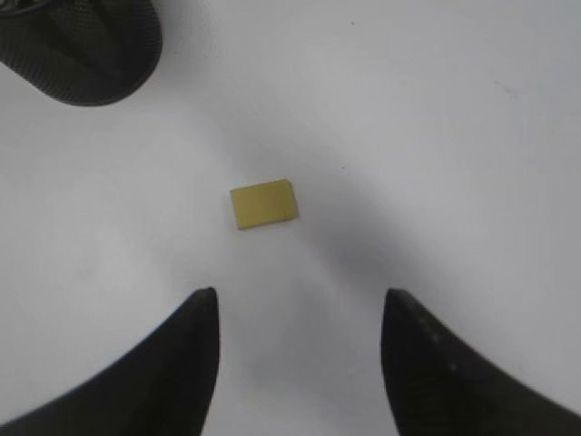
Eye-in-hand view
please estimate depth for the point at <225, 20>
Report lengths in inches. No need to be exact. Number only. 10
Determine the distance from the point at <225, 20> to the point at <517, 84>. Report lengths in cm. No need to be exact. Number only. 17
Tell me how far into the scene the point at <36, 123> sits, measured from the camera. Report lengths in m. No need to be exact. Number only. 0.24
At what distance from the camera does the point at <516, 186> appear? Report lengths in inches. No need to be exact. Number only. 10
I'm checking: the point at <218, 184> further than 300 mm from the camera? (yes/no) No
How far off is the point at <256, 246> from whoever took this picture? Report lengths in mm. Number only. 241
